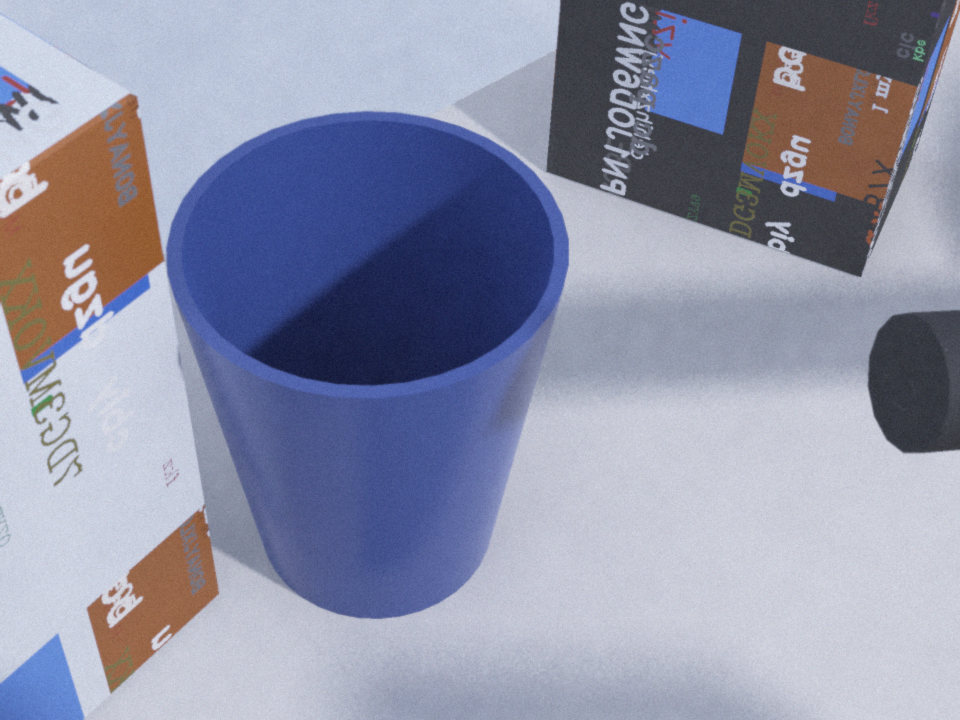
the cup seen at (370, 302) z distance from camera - 0.382m
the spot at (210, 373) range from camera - 0.319m
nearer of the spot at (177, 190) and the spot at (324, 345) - The spot at (324, 345)
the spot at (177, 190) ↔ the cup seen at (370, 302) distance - 1.280m
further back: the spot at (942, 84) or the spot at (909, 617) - The spot at (942, 84)
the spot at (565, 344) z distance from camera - 0.435m
